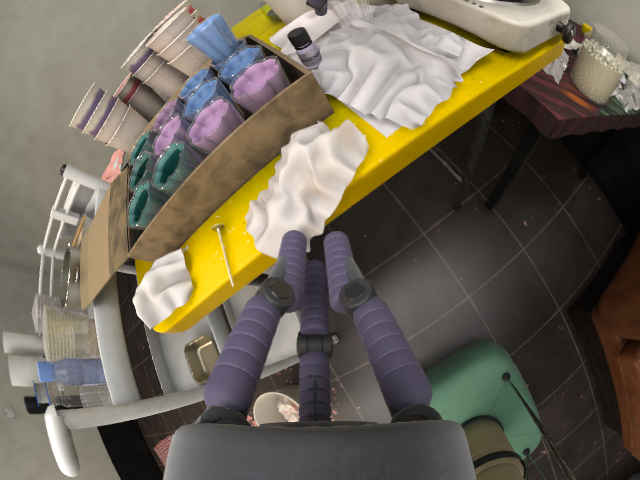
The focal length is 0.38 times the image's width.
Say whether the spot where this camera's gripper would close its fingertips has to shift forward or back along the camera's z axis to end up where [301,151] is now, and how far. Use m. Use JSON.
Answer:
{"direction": "forward", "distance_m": 0.037}

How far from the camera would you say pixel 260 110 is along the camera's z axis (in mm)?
163

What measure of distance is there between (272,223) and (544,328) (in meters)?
1.05

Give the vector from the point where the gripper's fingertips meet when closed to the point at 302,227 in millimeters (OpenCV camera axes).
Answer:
(-10, -21, 50)

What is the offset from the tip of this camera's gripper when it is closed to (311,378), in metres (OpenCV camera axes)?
(-0.001, 0.047, -0.037)

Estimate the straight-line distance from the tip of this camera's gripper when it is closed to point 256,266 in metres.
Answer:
0.10

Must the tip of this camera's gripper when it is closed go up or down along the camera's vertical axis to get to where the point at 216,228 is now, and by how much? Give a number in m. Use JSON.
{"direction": "up", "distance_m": 0.022}

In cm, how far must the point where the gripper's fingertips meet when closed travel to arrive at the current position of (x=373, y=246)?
84.8

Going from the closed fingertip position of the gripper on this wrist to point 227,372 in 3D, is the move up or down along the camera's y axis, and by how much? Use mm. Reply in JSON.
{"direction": "down", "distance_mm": 23}

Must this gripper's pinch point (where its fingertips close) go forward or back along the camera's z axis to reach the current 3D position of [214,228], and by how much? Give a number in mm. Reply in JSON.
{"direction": "forward", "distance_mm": 80}

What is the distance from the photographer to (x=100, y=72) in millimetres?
703

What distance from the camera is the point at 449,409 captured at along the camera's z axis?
0.53m

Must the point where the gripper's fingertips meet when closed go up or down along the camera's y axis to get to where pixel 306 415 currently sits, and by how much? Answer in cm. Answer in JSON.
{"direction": "down", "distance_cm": 5.9}

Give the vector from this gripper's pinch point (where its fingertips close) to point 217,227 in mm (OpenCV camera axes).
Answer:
(-92, -23, 81)

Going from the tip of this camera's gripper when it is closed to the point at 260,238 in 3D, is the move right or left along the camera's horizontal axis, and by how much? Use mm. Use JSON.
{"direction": "left", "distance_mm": 44}

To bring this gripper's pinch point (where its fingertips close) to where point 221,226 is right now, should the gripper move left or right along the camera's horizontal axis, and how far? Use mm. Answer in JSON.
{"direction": "left", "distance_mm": 88}

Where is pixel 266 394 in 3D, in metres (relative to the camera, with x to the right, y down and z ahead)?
(-0.207, 0.597, 0.794)

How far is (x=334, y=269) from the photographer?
0.348ft
